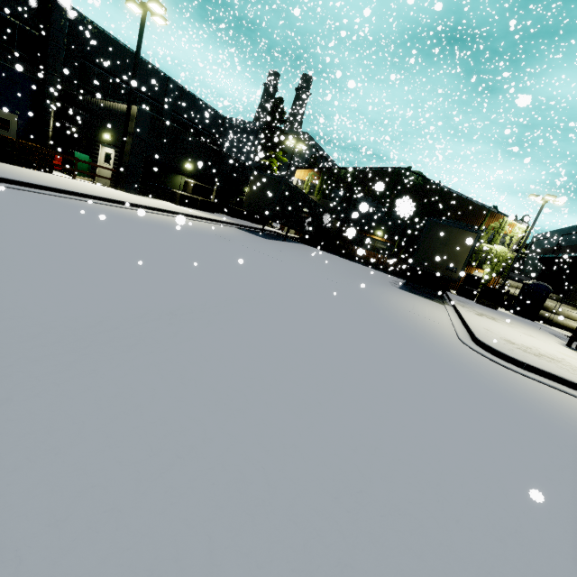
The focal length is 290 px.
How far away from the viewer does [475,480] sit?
116 inches

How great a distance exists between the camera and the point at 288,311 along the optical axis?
635cm

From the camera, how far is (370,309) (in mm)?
9086

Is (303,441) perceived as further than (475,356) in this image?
No

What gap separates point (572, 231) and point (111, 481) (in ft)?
158

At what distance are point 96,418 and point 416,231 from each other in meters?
31.9

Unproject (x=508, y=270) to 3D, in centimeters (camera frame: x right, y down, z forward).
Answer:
(2030, -171, 2667)

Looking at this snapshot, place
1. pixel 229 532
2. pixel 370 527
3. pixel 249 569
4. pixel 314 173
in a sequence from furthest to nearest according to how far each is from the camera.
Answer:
pixel 314 173 → pixel 370 527 → pixel 229 532 → pixel 249 569

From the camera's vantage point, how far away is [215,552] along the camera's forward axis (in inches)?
65.7

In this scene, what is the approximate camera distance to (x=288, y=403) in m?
3.21

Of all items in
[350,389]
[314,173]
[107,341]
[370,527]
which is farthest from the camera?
[314,173]

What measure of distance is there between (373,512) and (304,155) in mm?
56808

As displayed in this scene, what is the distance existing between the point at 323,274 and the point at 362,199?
2228 cm

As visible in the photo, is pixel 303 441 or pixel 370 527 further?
pixel 303 441

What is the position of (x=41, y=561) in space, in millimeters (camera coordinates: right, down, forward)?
(-1206, 1334, 1411)

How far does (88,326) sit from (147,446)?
195 centimetres

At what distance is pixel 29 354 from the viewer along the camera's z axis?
2705mm

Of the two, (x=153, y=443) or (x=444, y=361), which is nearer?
(x=153, y=443)

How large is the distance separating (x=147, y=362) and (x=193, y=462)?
1.35m

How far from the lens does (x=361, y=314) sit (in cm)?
813

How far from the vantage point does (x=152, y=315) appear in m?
4.20

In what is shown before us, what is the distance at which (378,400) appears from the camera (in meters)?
3.88

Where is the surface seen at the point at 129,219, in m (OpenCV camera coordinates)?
(-6.08, -2.63, 11.02)
